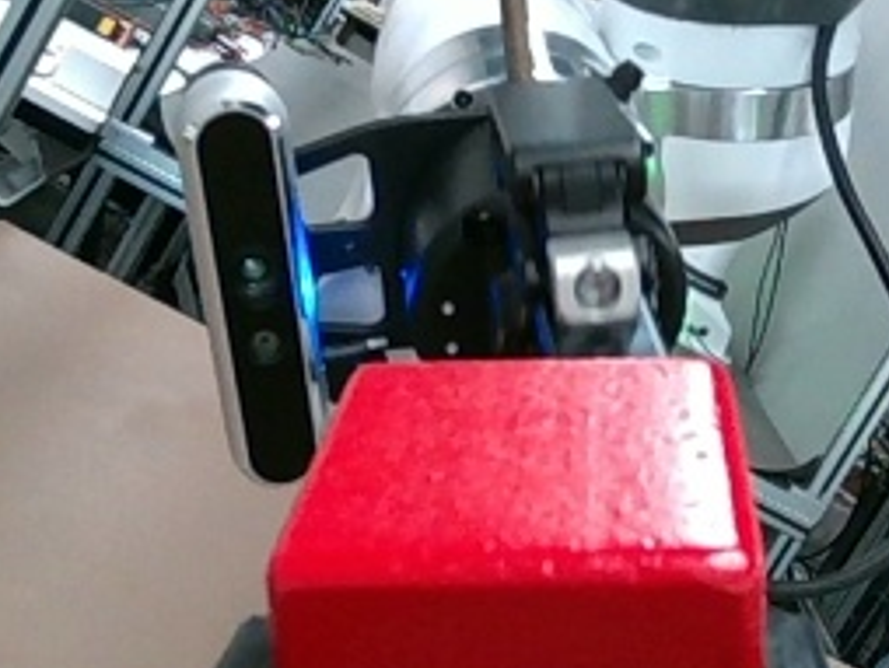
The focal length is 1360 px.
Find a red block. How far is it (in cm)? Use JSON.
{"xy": [516, 564], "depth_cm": 13.3}
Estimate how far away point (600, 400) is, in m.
0.163
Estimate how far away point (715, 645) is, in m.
0.133
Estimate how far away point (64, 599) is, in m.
0.846
